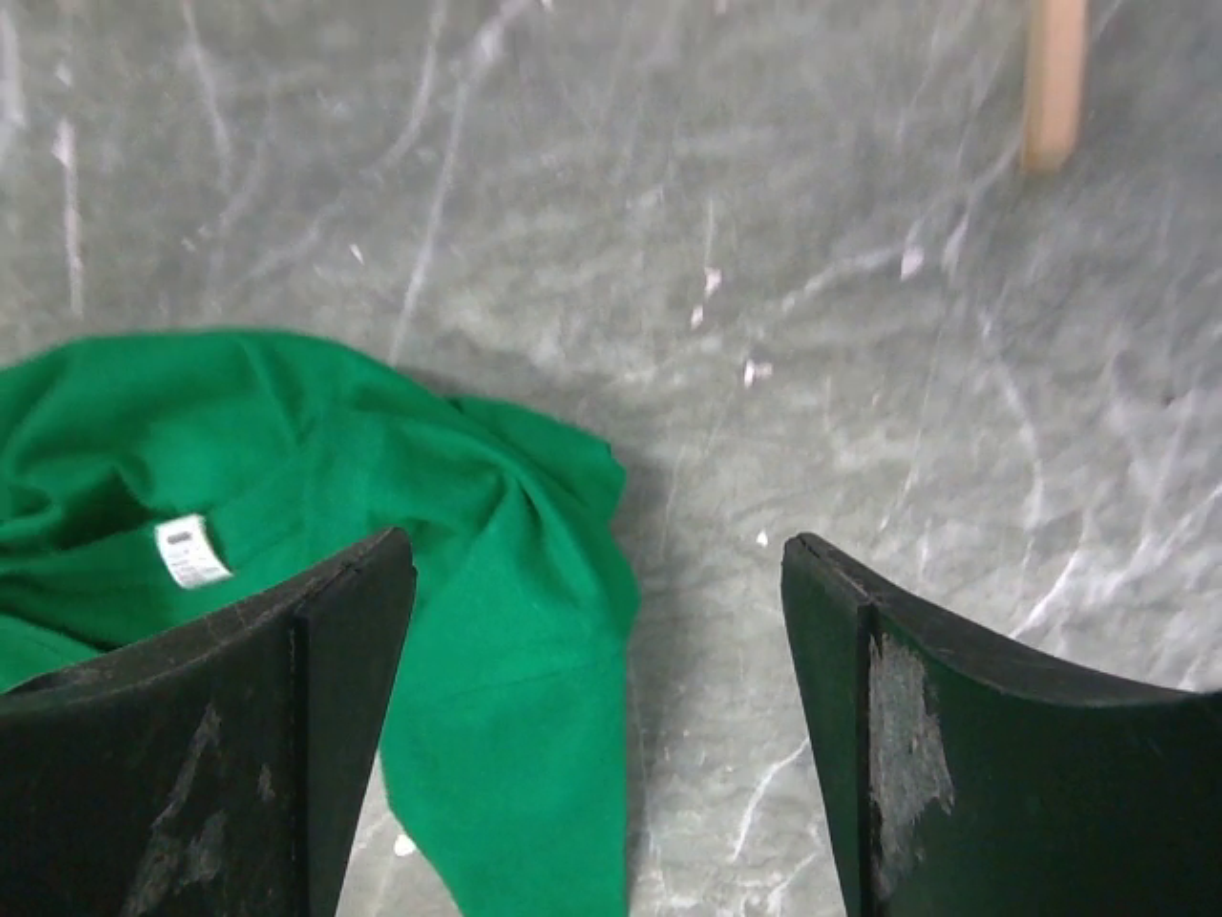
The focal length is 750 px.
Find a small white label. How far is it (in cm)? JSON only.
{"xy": [184, 545], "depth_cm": 31.2}
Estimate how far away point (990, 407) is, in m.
0.286
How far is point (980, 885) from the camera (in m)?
0.072
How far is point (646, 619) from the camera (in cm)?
31.6
